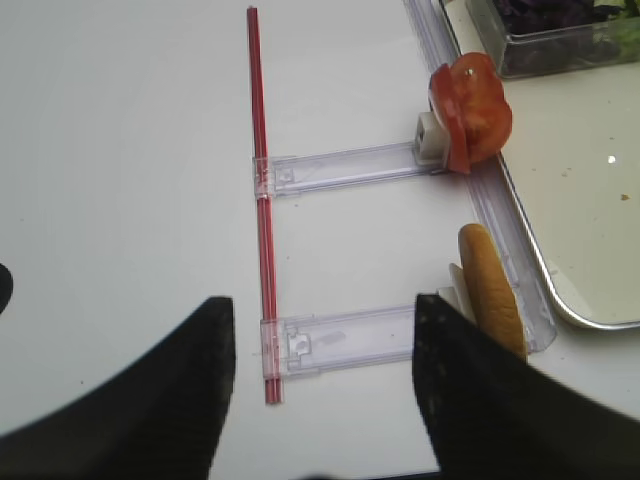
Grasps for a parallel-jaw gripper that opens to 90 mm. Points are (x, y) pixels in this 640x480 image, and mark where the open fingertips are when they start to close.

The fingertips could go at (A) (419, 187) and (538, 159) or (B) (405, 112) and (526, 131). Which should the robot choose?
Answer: B

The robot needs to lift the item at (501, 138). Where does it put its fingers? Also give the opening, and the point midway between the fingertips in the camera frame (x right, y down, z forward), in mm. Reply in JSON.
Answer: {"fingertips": [[408, 110], [522, 126]], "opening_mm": 84, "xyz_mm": [109, -75, 376]}

